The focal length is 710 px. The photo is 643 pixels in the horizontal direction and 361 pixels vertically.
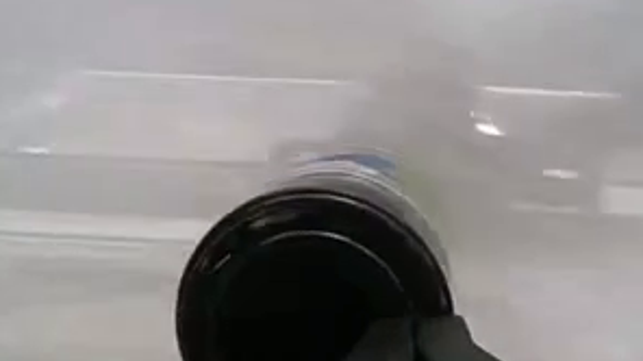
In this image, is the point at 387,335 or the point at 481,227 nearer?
the point at 387,335

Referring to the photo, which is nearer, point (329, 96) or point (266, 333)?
point (266, 333)

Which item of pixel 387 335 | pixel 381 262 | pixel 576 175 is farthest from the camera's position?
pixel 576 175

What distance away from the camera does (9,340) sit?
229 mm

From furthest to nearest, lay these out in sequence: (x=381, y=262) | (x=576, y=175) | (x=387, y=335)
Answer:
1. (x=576, y=175)
2. (x=381, y=262)
3. (x=387, y=335)

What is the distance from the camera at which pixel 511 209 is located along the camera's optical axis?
20.7 cm

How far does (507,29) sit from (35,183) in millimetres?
149

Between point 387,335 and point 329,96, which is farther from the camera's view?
point 329,96

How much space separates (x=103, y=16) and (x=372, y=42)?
80 mm

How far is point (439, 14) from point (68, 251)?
134 mm

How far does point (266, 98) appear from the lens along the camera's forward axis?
211mm

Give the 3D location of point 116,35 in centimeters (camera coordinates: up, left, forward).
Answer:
(4.2, 6.0, 21.3)

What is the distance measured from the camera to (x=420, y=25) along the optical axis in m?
0.203

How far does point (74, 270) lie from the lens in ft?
0.733

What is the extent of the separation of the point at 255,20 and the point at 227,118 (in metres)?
0.029

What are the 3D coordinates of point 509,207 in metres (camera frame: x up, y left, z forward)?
(-0.008, -0.056, 0.207)

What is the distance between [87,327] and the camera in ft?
0.739

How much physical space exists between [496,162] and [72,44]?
5.12 inches

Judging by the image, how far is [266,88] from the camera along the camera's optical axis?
0.690 feet

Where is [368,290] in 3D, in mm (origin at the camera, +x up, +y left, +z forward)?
(-18, -8, 115)

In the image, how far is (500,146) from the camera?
0.205m

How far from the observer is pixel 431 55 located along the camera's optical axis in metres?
0.204

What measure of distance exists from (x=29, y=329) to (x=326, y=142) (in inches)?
4.49
